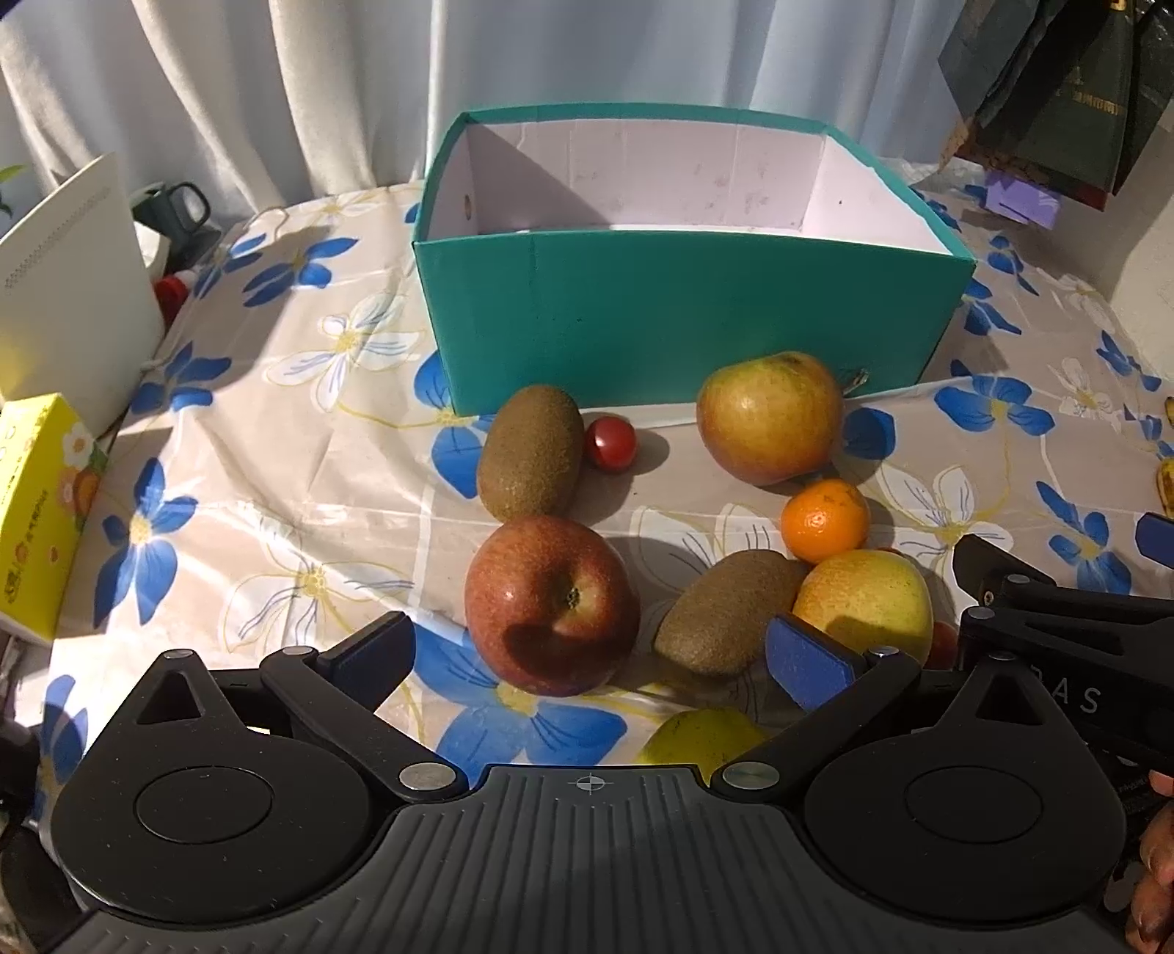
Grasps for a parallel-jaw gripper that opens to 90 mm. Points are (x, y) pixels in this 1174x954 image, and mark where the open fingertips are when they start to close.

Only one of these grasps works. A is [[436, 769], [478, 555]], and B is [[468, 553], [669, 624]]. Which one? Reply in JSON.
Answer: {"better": "B", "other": "slips"}

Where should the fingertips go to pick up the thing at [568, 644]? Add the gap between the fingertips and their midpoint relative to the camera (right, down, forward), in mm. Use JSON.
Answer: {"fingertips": [[442, 631], [664, 599]], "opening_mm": 85, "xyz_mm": [-12, 50, 202]}

